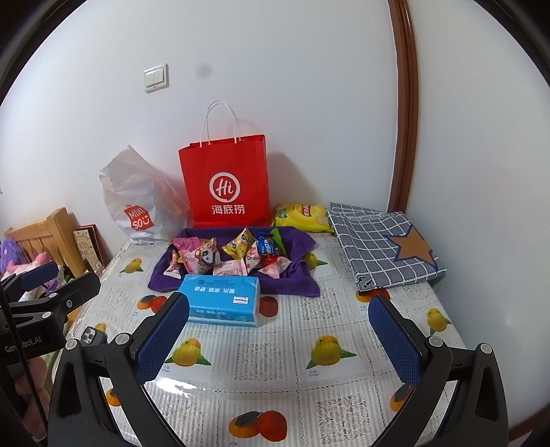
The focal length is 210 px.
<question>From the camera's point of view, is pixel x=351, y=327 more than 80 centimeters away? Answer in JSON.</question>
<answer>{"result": false}</answer>
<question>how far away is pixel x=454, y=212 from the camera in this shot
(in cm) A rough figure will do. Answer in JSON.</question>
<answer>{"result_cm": 41}</answer>
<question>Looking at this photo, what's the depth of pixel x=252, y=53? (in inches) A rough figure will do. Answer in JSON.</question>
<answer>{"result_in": 17}</answer>
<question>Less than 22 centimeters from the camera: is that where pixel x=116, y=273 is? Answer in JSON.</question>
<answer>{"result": false}</answer>
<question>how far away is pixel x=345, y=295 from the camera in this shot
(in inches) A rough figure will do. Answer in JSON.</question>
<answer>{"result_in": 16}</answer>
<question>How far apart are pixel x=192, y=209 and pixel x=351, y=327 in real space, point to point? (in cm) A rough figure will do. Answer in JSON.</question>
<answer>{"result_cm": 50}</answer>
